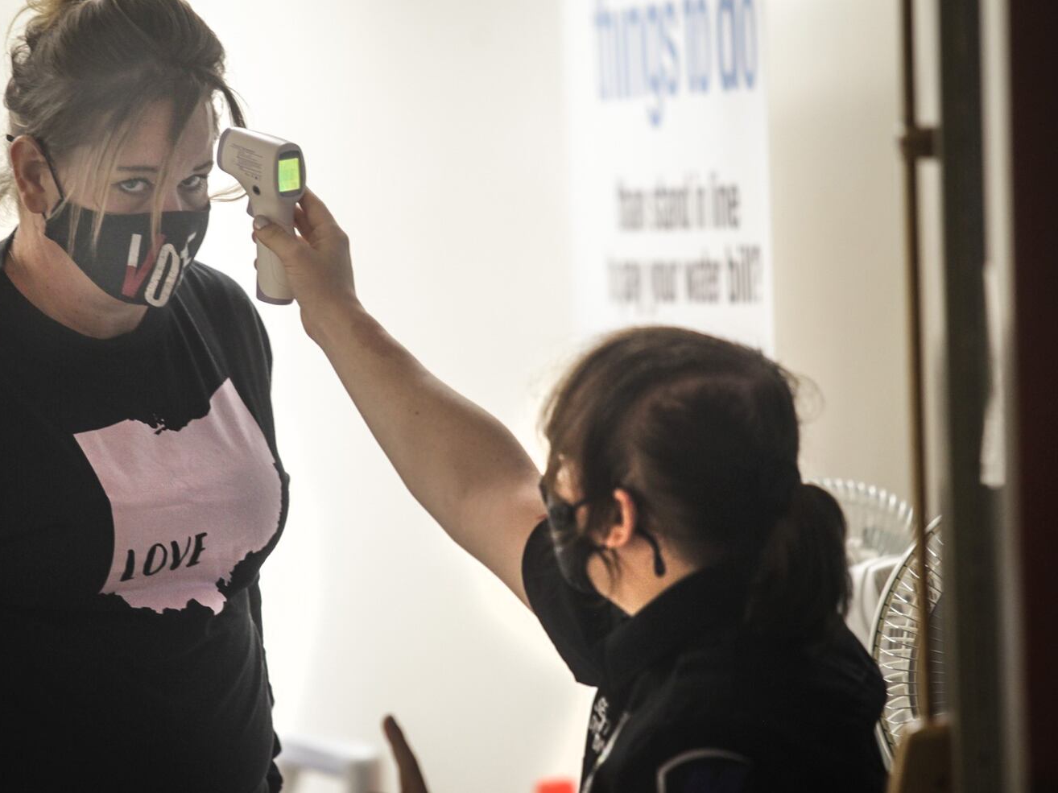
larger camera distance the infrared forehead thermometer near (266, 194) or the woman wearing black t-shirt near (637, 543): The infrared forehead thermometer.
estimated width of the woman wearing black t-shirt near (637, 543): 0.36 metres.
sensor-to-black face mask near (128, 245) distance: 1.64 metres.
